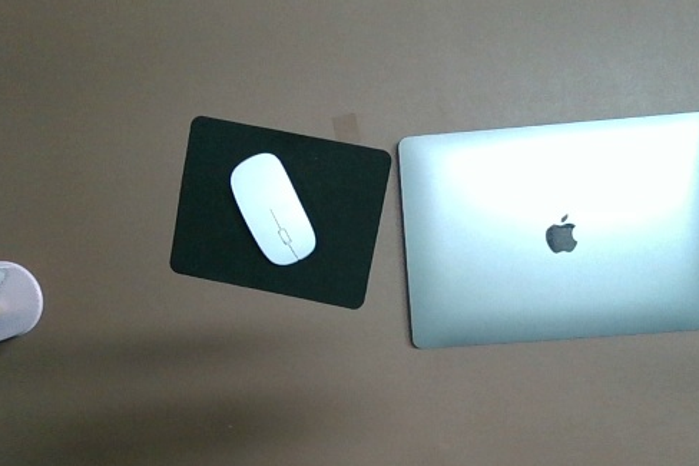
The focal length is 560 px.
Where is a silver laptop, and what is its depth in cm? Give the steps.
Position in the image: (553, 230)
Endpoints: (556, 125), (571, 337)
Span in the image = sqrt((571 - 556)^2 + (337 - 125)^2) = 213 px
Real span ≈ 20.8 cm
Depth = focal length * real span / span in the image = 560 * 20.8 / 213 = 54.7 cm
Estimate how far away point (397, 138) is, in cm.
54.8
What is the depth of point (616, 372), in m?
0.561
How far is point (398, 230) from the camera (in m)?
0.558
